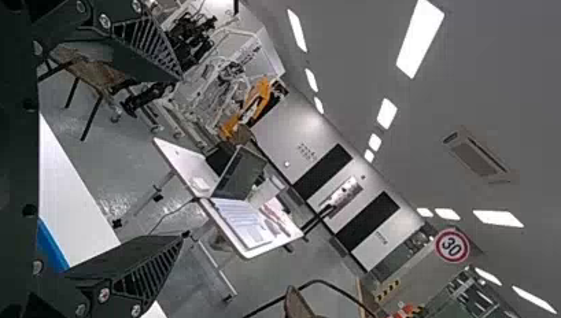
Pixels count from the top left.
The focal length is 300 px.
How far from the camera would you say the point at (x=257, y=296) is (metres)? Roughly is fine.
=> 2.54 metres.
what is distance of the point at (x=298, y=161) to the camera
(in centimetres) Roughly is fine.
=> 874 centimetres.
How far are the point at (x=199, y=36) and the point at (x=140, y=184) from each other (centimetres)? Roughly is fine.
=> 163 centimetres.
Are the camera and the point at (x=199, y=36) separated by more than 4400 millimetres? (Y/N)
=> N.
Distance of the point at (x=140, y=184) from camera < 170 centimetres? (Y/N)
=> N.
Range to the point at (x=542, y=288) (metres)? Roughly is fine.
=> 5.21 metres.
